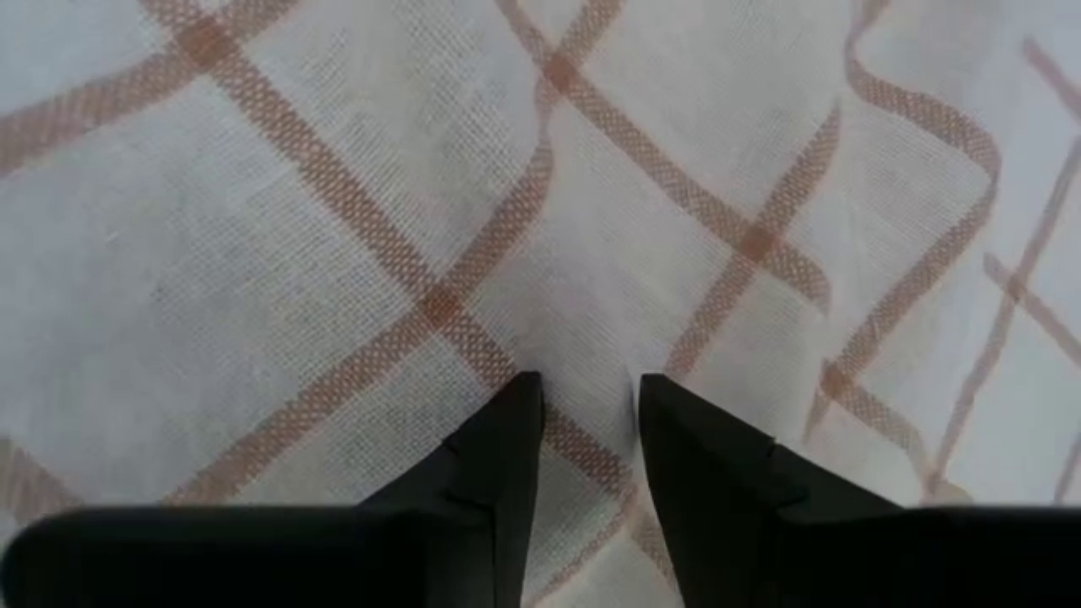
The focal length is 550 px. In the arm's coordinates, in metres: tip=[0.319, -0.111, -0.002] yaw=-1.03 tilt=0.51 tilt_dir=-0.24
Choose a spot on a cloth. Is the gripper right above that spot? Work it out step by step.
Cloth: pixel (362, 205)
Going straight down, the gripper lands at: (595, 404)
Error right in the picture ≈ -0.044 m
Error up in the picture ≈ 0.038 m
Picture right, in the arm's axes = (cos(yaw), sin(yaw)) = (cos(-1.03), sin(-1.03)) = (0.515, -0.857)
Picture up, in the arm's axes = (-sin(yaw), cos(yaw)) = (0.857, 0.515)
Move = error right * picture right + error up * picture up = -0.044 * (0.515, -0.857) + 0.038 * (0.857, 0.515) = (0.010, 0.057) m
New position = tip + move = (0.319, -0.111) + (0.010, 0.057) = (0.329, -0.054) m
Length of the move = sqrt(0.010^2 + 0.057^2) = 0.058 m
Lined up (within 0.02 m)? 0.058 >= 0.02, so no
